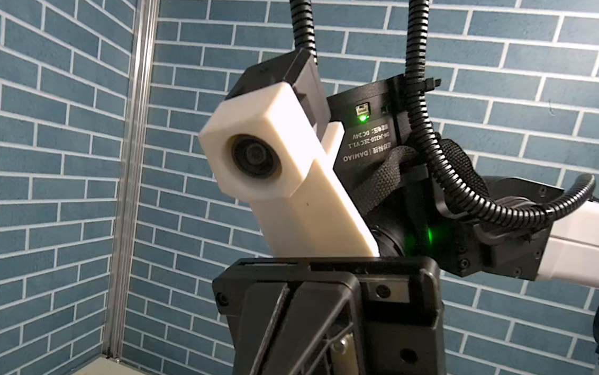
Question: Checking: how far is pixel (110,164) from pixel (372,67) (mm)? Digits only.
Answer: 549

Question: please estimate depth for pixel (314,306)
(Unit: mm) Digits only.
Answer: 126

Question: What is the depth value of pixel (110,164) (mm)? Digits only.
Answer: 726

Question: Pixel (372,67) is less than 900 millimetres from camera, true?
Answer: Yes.

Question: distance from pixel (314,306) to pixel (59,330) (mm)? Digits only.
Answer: 736

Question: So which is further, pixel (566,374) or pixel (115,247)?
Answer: pixel (115,247)

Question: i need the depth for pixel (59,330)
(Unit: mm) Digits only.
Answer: 629

